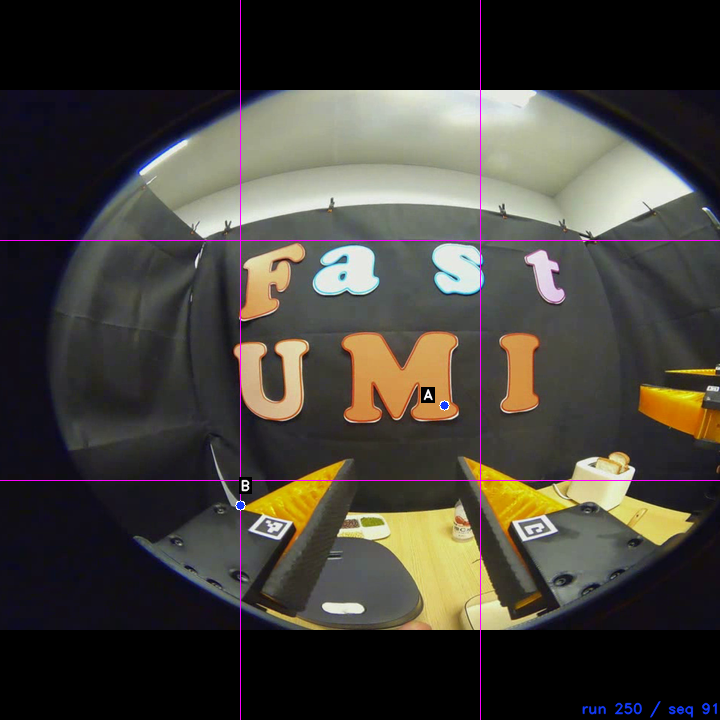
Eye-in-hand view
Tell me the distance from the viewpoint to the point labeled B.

About 81.3cm.

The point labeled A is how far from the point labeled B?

About 104.1cm.

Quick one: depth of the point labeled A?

About 67.6cm.

